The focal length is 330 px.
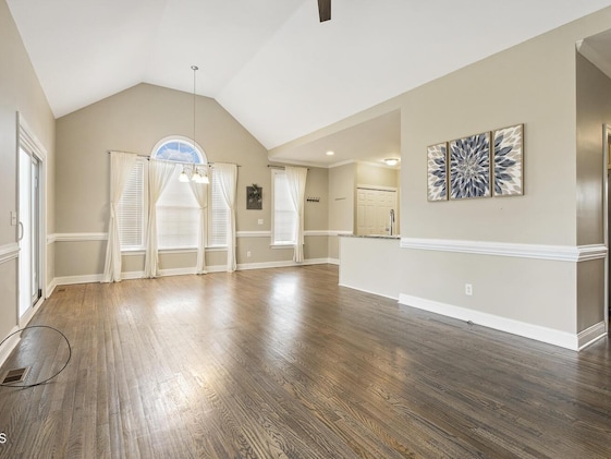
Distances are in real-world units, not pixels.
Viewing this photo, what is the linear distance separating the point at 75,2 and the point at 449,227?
4.39 metres

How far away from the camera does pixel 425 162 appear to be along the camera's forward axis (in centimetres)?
411

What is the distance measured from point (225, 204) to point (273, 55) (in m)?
3.54

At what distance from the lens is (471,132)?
140 inches

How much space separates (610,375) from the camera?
2.31m

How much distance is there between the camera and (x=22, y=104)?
11.3ft

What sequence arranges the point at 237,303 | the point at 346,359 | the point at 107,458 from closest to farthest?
1. the point at 107,458
2. the point at 346,359
3. the point at 237,303

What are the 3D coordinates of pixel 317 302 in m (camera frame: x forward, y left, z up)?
(4.61, -0.18, -1.02)

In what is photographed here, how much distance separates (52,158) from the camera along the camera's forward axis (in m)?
5.72

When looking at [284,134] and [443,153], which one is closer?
[443,153]

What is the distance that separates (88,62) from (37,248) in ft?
8.65

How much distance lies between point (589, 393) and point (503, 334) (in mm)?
1143

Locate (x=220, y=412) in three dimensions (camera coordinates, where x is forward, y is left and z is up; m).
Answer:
(1.95, 0.49, -1.07)

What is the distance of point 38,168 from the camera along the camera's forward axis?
192 inches

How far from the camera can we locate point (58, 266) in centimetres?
612

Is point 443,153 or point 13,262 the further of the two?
point 443,153

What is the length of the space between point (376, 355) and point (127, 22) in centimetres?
454

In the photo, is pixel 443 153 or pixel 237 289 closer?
pixel 443 153

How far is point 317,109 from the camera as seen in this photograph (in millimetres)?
5847

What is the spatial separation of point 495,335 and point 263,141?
255 inches

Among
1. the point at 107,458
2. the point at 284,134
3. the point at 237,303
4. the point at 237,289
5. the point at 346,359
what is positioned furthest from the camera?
the point at 284,134

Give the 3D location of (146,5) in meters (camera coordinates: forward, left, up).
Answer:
(3.79, 1.79, 2.52)

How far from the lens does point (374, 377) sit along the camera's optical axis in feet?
7.68
